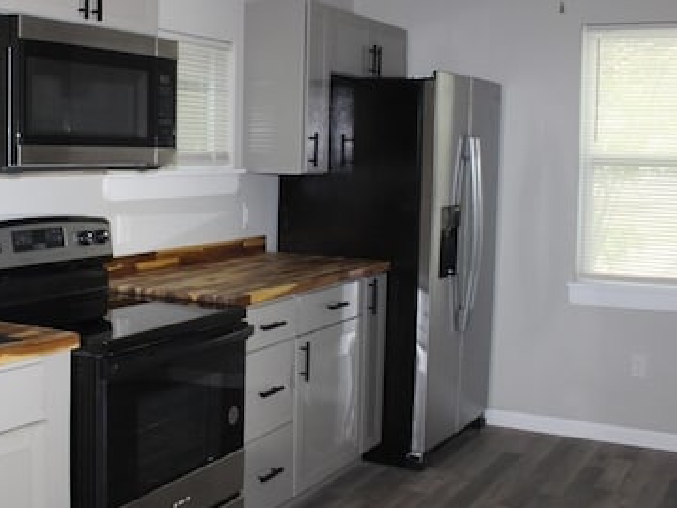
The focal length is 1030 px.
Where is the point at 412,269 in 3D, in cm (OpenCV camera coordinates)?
(33, 7, 471)

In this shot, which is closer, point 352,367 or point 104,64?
point 104,64

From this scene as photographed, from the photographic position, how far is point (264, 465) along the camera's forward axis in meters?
3.83

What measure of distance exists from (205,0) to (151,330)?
1910mm

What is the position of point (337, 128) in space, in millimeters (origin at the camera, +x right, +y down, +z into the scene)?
(-6, -583, 4797)

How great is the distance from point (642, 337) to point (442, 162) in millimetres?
1484

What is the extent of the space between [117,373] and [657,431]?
11.2ft

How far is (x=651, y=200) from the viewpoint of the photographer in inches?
209

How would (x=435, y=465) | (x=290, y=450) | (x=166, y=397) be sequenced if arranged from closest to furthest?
1. (x=166, y=397)
2. (x=290, y=450)
3. (x=435, y=465)

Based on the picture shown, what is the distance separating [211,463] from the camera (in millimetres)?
3268

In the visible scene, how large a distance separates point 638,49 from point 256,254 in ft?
7.22

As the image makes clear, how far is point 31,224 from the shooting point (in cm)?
330

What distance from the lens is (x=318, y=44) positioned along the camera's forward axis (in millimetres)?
4611

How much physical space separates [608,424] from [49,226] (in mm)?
3247

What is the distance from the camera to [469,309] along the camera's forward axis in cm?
506

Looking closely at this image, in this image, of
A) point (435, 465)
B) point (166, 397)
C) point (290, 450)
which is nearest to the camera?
point (166, 397)

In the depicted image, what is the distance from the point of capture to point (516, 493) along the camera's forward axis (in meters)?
4.52

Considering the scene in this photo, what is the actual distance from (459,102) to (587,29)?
3.26ft

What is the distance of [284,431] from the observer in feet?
13.0

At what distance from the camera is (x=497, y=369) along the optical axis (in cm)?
563

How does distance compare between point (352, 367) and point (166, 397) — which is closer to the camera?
point (166, 397)

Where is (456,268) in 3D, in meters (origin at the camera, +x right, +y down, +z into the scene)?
(0.55, 0.07, 4.92)

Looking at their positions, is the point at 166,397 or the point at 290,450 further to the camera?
the point at 290,450
